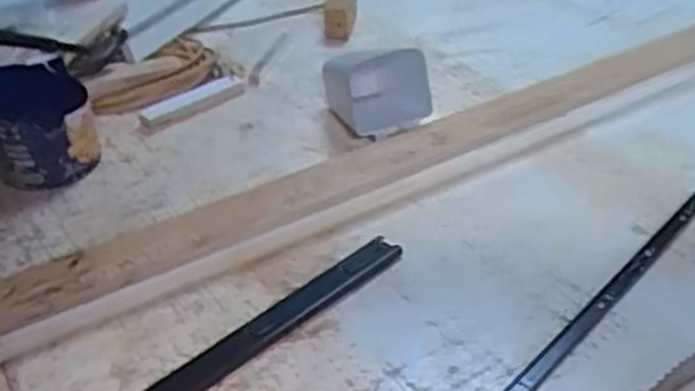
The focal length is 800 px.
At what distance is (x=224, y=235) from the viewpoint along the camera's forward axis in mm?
872

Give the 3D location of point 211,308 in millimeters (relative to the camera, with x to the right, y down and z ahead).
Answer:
(-137, 114, 808)

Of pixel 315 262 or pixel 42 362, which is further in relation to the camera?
pixel 315 262

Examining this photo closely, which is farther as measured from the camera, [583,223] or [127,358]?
[583,223]

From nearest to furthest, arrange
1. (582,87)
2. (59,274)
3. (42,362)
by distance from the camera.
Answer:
(42,362)
(59,274)
(582,87)

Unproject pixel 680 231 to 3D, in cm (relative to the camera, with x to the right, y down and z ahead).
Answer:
(37.3, 4.0, 89.1)

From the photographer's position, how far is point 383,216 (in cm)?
90.3

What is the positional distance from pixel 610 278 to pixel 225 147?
500mm

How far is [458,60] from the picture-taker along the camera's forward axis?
47.87 inches

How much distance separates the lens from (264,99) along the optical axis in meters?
1.142

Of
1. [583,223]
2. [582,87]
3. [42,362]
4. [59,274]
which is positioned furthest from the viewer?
[582,87]

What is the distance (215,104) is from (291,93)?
0.109 m

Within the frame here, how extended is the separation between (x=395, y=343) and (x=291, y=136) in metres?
0.386

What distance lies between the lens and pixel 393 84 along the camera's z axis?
1.071m

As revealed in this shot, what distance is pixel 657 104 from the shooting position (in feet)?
3.685

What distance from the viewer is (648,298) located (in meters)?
0.806

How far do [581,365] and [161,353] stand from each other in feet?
1.295

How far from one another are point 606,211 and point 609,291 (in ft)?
0.469

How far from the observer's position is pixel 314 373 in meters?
0.737

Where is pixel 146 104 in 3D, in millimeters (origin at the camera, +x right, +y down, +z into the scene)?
(-277, -124, 1106)

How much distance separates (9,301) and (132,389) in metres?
0.174

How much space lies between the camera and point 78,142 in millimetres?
954

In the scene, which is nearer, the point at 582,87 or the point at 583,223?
the point at 583,223
